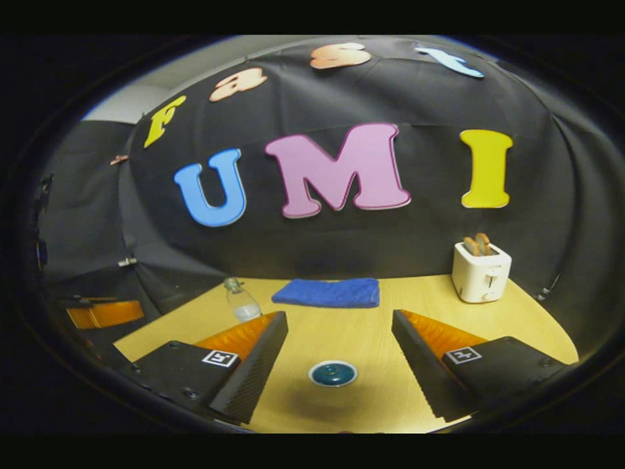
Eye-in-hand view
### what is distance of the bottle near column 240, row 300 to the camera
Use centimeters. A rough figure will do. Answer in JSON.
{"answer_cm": 38}

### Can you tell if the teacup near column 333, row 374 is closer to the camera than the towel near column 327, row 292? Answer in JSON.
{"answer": true}

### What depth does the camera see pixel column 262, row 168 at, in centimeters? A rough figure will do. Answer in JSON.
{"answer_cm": 61}

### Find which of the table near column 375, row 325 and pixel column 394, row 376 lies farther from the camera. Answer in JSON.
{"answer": "table near column 375, row 325"}

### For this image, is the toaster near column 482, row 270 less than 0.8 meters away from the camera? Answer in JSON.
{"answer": true}

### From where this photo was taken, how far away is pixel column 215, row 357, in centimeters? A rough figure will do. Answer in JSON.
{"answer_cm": 7}

